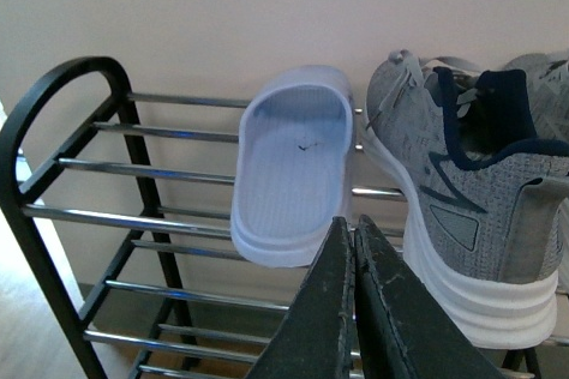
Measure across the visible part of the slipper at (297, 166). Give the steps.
Real span: about 8.9 cm
Edges: (236, 163), (350, 169)
Span in the image = sqrt((350 - 236)^2 + (169 - 163)^2) = 114 px
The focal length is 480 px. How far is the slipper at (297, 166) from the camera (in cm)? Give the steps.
Depth = focal length * real span / span in the image = 480 * 8.9 / 114 = 37.5 cm
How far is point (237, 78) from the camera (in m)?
0.53
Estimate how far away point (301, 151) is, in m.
0.40
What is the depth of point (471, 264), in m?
0.24
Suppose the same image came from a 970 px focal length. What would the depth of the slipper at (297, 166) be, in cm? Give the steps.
Depth = focal length * real span / span in the image = 970 * 8.9 / 114 = 75.7 cm
